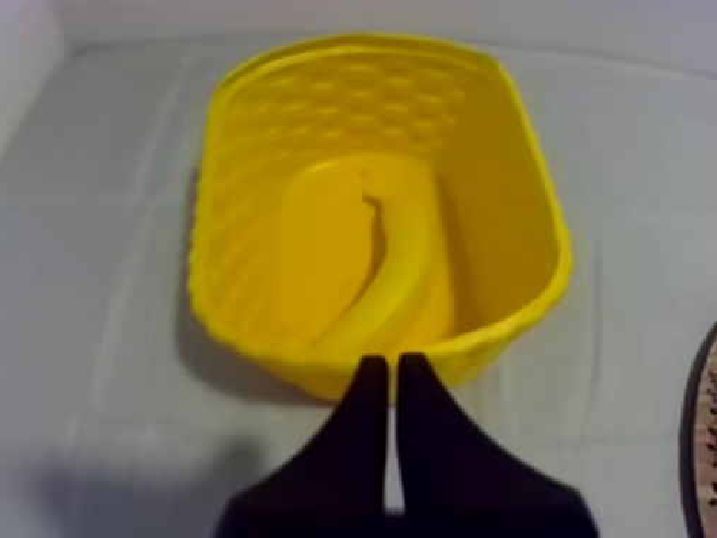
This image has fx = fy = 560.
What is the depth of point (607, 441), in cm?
33.0
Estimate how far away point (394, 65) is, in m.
0.36
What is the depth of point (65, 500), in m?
0.30
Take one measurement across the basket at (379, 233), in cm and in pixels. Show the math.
True span ~ 18.9 cm
Edges: (192, 235), (553, 191)
Apparent span = sqrt((553 - 192)**2 + (235 - 191)**2) = 364 px
